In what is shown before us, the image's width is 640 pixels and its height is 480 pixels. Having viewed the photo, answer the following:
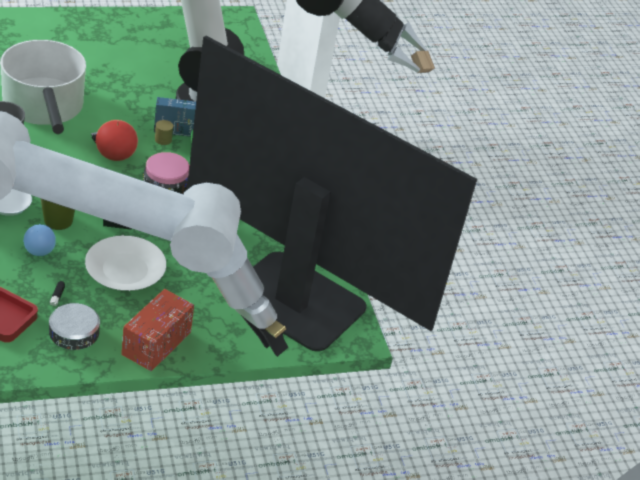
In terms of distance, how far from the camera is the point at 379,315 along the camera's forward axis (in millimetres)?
3632

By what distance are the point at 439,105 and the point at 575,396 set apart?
1.34 m

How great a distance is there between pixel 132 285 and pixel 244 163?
0.30 meters

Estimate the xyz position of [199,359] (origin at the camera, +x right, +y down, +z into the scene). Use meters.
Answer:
(-0.206, 0.205, 2.212)

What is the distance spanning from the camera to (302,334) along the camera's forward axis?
7.482 ft

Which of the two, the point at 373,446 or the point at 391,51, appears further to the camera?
the point at 373,446

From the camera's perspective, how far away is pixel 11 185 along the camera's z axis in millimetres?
1786

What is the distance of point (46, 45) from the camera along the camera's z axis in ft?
8.86

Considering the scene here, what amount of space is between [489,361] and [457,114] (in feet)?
3.83

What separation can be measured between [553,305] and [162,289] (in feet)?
5.72

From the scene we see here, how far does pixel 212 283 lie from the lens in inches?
92.84

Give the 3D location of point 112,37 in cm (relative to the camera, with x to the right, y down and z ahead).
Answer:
(-46.7, -45.6, 290.9)

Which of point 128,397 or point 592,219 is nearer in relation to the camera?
point 128,397

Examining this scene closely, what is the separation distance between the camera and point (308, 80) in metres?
3.69

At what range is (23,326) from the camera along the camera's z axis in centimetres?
219.1

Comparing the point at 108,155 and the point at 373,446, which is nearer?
the point at 108,155

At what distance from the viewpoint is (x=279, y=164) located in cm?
220.2
